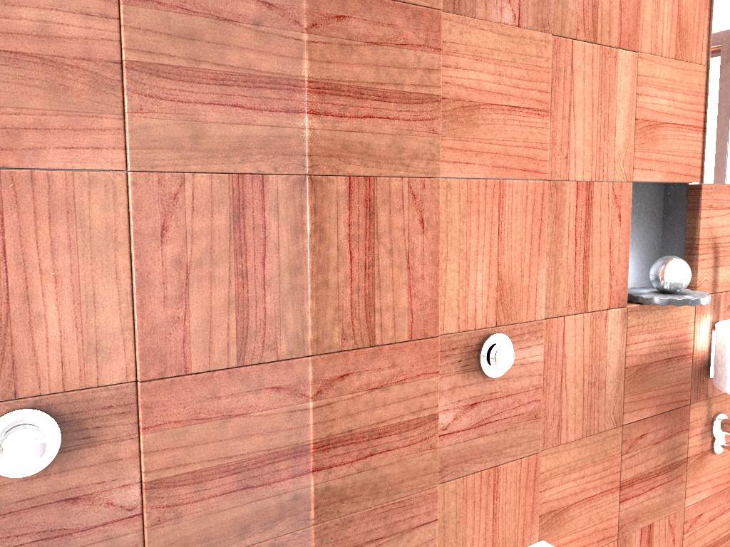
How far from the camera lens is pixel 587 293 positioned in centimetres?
62

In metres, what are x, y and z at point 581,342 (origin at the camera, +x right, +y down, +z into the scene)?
(0.21, 0.07, 0.63)

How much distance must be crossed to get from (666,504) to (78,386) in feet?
2.55

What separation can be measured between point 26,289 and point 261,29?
0.53 metres

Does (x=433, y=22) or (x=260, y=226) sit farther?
(x=260, y=226)

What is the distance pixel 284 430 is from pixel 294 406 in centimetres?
4

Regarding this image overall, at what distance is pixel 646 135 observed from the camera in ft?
1.82

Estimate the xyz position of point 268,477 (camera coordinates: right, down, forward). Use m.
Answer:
(-0.17, 0.35, 1.10)

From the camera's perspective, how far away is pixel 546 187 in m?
0.65

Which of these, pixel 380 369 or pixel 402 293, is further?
pixel 380 369

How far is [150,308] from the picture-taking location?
3.15 ft

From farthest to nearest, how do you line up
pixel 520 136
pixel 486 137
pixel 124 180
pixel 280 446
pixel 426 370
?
1. pixel 280 446
2. pixel 124 180
3. pixel 426 370
4. pixel 486 137
5. pixel 520 136

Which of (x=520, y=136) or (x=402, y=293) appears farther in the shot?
(x=402, y=293)

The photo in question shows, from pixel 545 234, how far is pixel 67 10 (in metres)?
0.71

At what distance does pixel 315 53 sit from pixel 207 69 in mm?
180

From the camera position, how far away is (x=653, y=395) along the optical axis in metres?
0.56

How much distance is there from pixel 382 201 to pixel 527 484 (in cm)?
42

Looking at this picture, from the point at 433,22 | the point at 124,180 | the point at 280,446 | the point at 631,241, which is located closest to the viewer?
the point at 631,241

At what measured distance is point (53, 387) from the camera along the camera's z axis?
904 mm

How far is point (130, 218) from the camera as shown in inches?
36.8

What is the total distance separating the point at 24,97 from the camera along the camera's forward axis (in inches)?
33.5

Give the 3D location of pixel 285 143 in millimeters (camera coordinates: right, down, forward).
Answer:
(-133, -217, 1057)

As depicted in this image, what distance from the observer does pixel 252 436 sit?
42.3 inches
